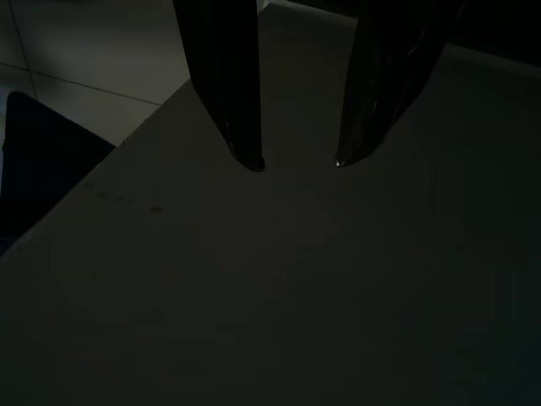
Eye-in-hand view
By my estimate, the point at column 111, row 90 is 801 mm from the camera.
The point at column 357, row 124 has a depth from the camera of 88 mm.
Comparing how far the point at column 46, row 75 and the point at column 347, row 136 are from the camera, the farther is the point at column 46, row 75.
The point at column 80, row 85 has a depth from the camera of 807 mm.
The range from the camera to the point at column 71, row 70 is 796 mm.
Along the camera's viewing axis, the point at column 41, row 72 is 806 mm out.
